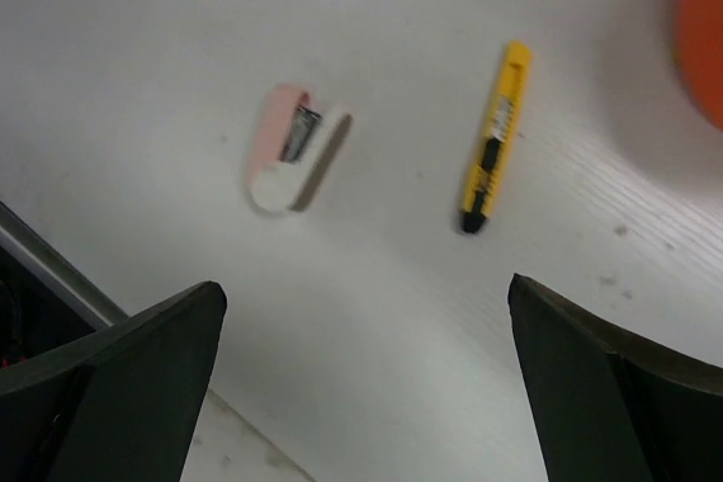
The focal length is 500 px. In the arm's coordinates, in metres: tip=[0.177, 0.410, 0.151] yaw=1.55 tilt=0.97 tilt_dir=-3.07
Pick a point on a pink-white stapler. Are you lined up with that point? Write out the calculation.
Pink-white stapler: at (297, 145)
Spot straight below the gripper: (404, 281)
Gap right in the image ≈ -0.051 m
Gap up in the image ≈ 0.070 m
Image right, in the arm's axes = (cos(yaw), sin(yaw)) = (cos(1.55), sin(1.55)) = (0.021, 1.000)
Image up, in the arm's axes = (-sin(yaw), cos(yaw)) = (-1.000, 0.021)
Move = gap right × image right + gap up × image up = -0.051 × (0.021, 1.000) + 0.070 × (-1.000, 0.021) = (-0.071, -0.050) m
Target = tip + move = (0.177, 0.410) + (-0.071, -0.050) = (0.106, 0.360) m
Length of the move = √((-0.071)² + (-0.050)²) = 0.087 m
Lined up (within 0.02 m)? 0.087 ≥ 0.02, so no
